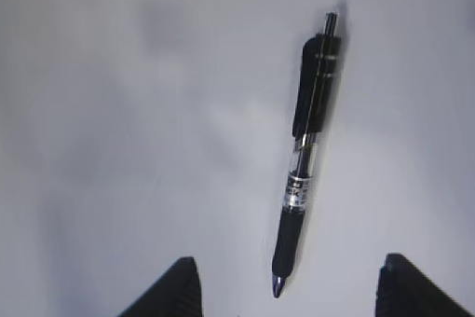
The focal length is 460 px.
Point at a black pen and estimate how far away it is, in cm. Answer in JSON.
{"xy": [321, 49], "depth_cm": 19.8}
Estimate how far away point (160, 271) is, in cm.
28.8
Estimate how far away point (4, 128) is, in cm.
30.3
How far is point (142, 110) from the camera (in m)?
0.255
